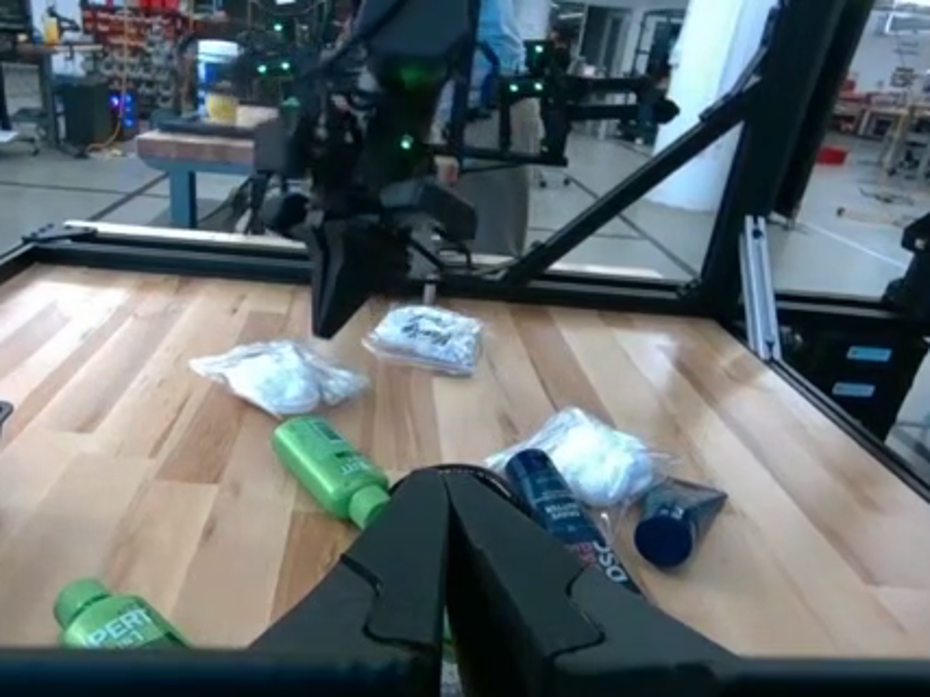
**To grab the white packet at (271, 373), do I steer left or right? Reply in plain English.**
Looks like left.

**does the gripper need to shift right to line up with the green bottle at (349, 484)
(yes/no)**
No.

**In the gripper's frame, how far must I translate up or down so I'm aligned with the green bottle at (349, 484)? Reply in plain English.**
Move 0.119 m down.

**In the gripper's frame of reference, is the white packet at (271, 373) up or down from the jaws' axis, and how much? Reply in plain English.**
The gripper should go 0.101 m down.

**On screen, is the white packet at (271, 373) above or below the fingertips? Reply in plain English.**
The white packet at (271, 373) appears above the fingertips in the shot.

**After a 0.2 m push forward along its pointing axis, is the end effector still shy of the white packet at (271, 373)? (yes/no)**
Yes.

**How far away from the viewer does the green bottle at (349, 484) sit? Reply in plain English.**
Approximately 0.378 m.

